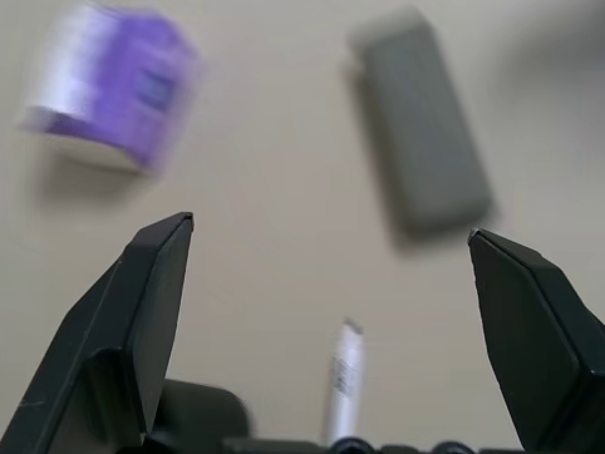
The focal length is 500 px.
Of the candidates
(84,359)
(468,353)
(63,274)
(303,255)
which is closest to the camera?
(84,359)

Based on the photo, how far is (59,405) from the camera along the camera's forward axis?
0.07 meters

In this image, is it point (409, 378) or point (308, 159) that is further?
point (308, 159)

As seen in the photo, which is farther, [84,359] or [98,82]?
[98,82]

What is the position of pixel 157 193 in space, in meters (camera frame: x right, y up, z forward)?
(-0.119, 0.027, 0.401)

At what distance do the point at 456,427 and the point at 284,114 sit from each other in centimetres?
25.5

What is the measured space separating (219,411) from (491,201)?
0.21 m

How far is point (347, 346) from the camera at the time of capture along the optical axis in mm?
321

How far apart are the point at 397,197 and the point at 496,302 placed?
0.24 metres

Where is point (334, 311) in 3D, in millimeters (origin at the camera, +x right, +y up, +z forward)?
(21, -57, 335)

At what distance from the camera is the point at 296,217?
36.5cm

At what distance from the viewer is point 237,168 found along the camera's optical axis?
391mm

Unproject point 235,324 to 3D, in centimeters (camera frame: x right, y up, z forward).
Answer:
(-4.8, -6.9, 34.9)

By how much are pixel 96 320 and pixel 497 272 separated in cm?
8.3

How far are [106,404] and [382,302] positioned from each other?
0.26 m

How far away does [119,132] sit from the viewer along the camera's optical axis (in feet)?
1.18

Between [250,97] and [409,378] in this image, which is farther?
[250,97]

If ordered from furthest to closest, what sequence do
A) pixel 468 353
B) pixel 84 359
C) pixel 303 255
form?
1. pixel 303 255
2. pixel 468 353
3. pixel 84 359

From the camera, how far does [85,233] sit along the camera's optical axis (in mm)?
406

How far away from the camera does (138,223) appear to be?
397 mm

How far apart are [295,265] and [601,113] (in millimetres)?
233

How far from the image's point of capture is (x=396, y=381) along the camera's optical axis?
0.31 m

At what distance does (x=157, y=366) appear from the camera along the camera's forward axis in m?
0.10
